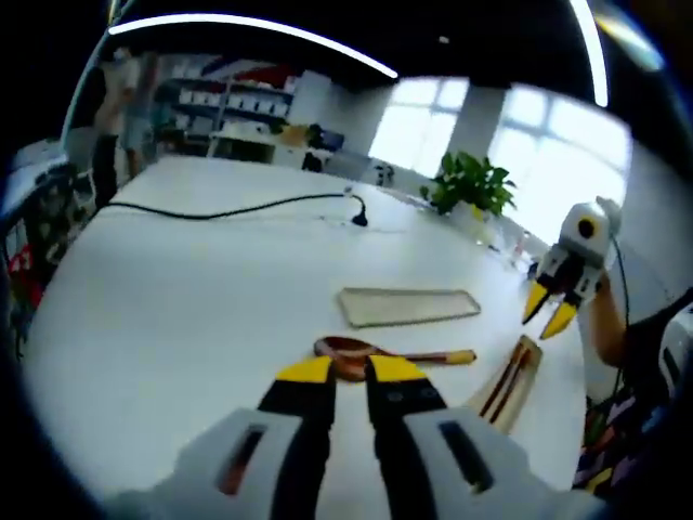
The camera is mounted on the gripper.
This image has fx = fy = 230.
estimated depth of the surface at column 298, row 356 (cm): 16
the surface at column 500, row 103 depth value (cm): 185
the surface at column 293, row 98 camera distance (cm): 366
the surface at column 259, row 342/the surface at column 175, row 142 farther from lens: surface at column 175, row 142
distance from the surface at column 175, row 142 to the surface at column 433, row 79 (cm): 454
the surface at column 433, row 79 depth estimate (cm): 263
the surface at column 222, row 86 camera depth (cm): 280
